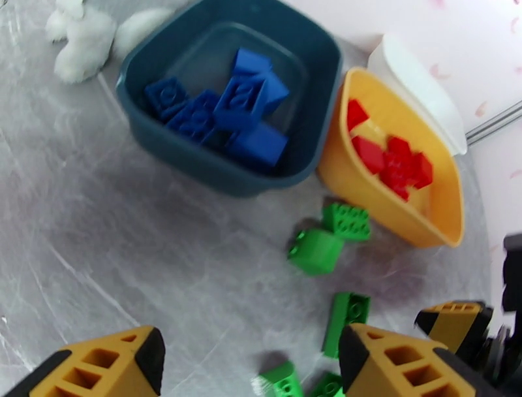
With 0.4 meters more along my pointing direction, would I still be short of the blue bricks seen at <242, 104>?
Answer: no
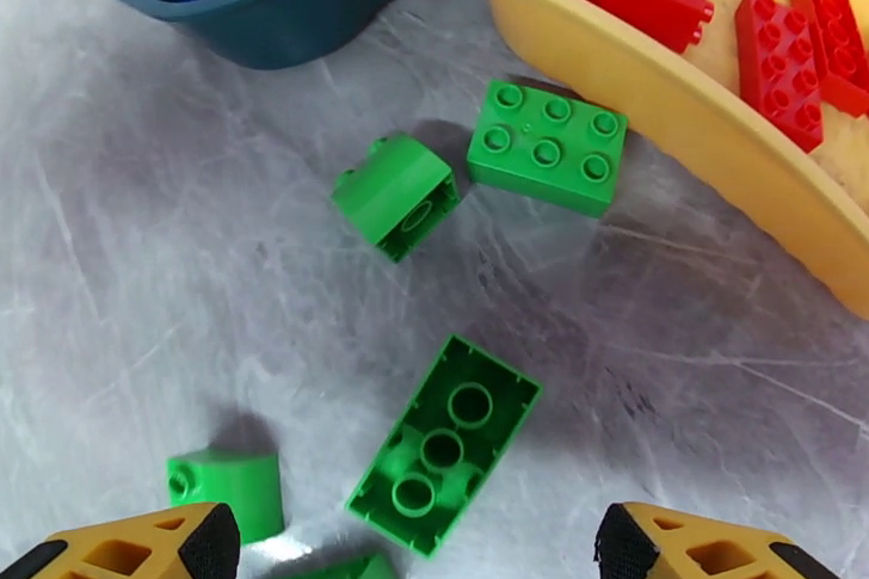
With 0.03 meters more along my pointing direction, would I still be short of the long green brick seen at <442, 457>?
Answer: yes
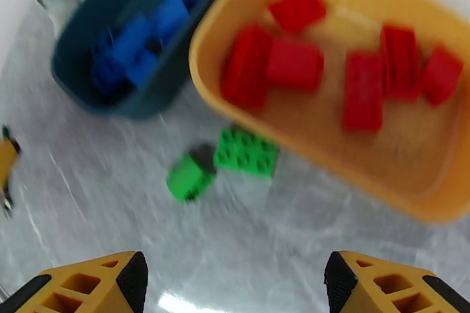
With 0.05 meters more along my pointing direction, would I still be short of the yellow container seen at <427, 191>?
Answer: yes
